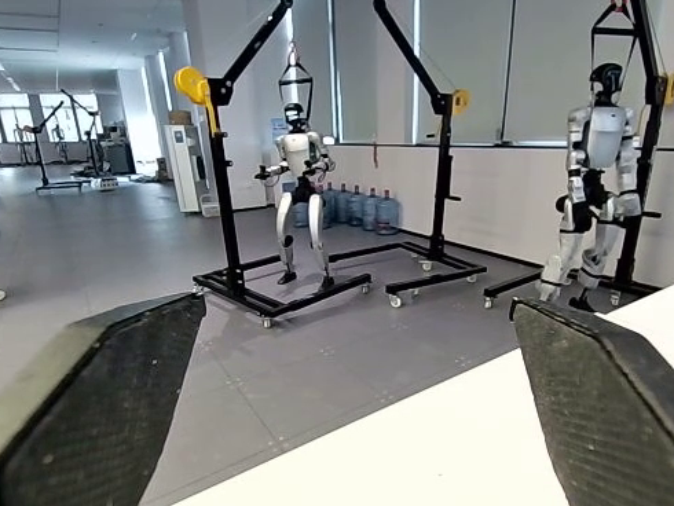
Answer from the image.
(1) Give me the range from the camera to the spot at pixel (535, 367).
[A] 5 centimetres
[B] 2 centimetres
[C] 3 centimetres
[D] 9 centimetres
Solution: D
(2) please estimate depth for the spot at pixel (658, 358)
[A] 4 centimetres
[B] 6 centimetres
Solution: B
(3) What's the distance between the spot at pixel (432, 395) and the spot at pixel (535, 367)?
[A] 82 centimetres
[B] 33 centimetres
[C] 52 centimetres
Solution: C
(4) From the camera, how far is the spot at pixel (432, 395)?
[A] 31 centimetres
[B] 57 centimetres
Solution: B
(5) Is it the spot at pixel (629, 162) or the spot at pixel (615, 398) that's farther from the camera?
[A] the spot at pixel (615, 398)
[B] the spot at pixel (629, 162)
Solution: B
(6) I'd like the distance from the camera to the spot at pixel (91, 351).
[A] 11 centimetres
[B] 7 centimetres
Solution: B
(7) Measure the spot at pixel (629, 162) to the spot at pixel (658, 358), straight line.
[A] 455 centimetres
[B] 237 centimetres
Solution: B
